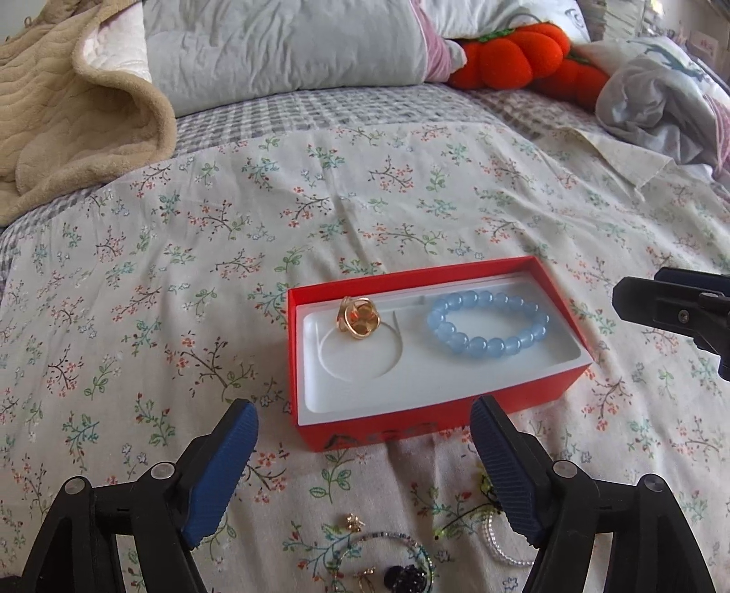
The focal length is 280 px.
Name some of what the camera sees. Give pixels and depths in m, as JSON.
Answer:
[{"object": "red box", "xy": [456, 411], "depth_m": 0.178}, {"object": "loose jewelry", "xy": [388, 561], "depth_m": 0.158}]

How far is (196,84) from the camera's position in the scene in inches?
19.26

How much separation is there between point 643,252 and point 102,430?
0.572 m

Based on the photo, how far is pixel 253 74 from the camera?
511 millimetres

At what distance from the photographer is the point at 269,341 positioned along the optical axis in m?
0.255

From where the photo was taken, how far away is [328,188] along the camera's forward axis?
0.385m

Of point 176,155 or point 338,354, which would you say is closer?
point 338,354

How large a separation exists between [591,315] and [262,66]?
0.668 metres

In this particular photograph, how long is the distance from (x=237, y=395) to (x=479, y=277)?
193 mm

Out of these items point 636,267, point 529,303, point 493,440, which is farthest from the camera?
point 636,267

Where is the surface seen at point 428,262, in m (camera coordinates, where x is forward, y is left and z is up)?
(0.297, -0.056, 0.041)

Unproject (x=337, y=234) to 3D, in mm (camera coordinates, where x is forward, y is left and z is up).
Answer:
(339, 29, 74)

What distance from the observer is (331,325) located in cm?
21.6

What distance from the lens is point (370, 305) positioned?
0.213 m

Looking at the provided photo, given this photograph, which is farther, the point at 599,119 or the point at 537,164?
the point at 599,119

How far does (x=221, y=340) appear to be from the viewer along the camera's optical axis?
0.839ft

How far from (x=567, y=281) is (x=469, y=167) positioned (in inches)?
8.26

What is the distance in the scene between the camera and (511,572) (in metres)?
0.139
